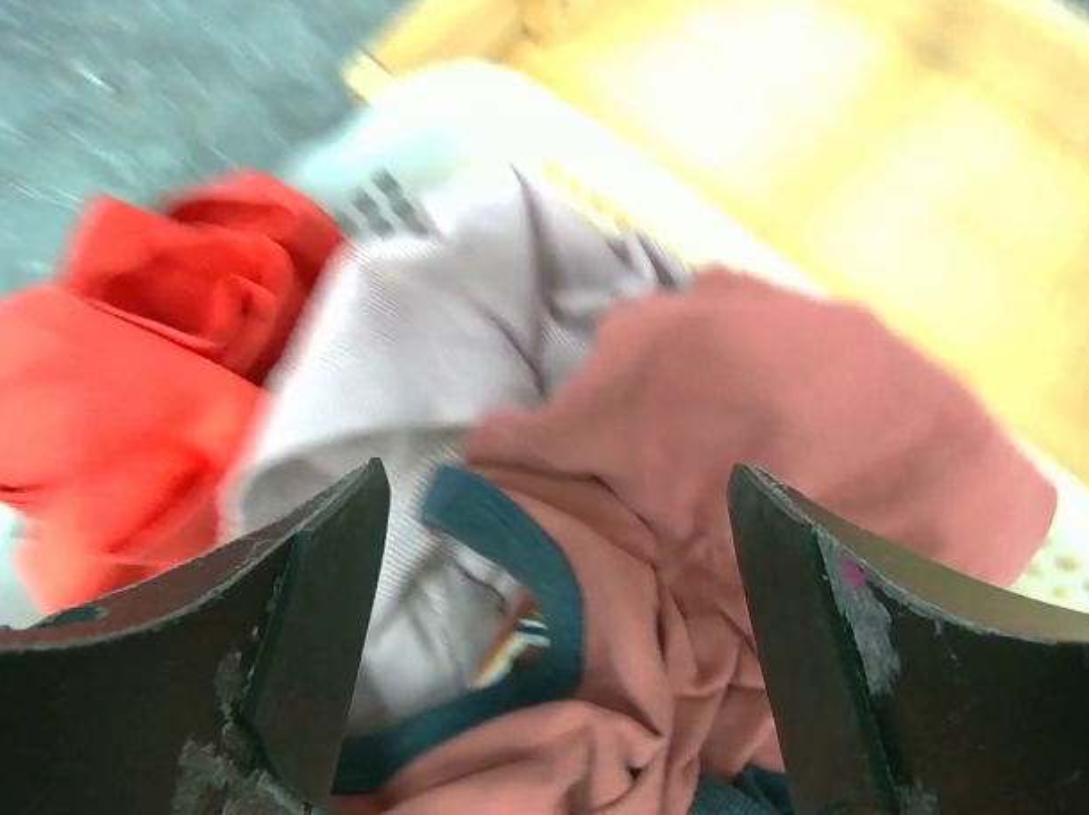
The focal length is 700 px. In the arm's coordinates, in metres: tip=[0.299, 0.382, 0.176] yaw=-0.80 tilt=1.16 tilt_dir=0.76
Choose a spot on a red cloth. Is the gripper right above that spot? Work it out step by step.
Red cloth: pixel (135, 360)
Where the gripper would land: (556, 511)
Offset right in the image ≈ -0.108 m
Offset up in the image ≈ 0.035 m
Image right, in the arm's axes = (cos(yaw), sin(yaw)) = (cos(-0.80), sin(-0.80)) = (0.697, -0.717)
Image up, in the arm's axes = (-sin(yaw), cos(yaw)) = (0.717, 0.697)
Move = offset right · image right + offset up · image up = -0.108 · (0.697, -0.717) + 0.035 · (0.717, 0.697) = (-0.050, 0.102) m
Target = tip + move = (0.299, 0.382) + (-0.050, 0.102) = (0.249, 0.484) m
Distance to move = √((-0.050)² + 0.102²) = 0.114 m
Lined up (within 0.02 m)? 0.114 ≥ 0.02, so no
